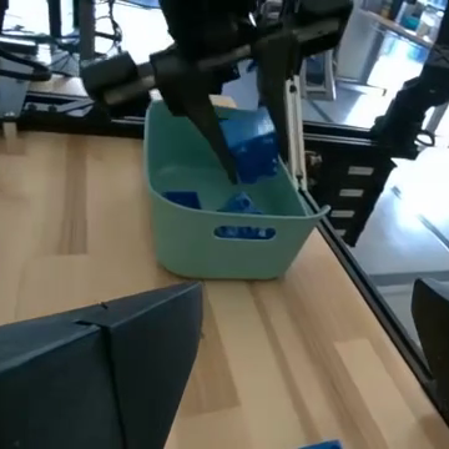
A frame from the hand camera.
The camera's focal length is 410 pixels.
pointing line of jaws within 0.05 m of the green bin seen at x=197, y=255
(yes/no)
no

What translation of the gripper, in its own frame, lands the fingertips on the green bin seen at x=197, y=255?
0.068 m left, 0.070 m down, 0.189 m forward

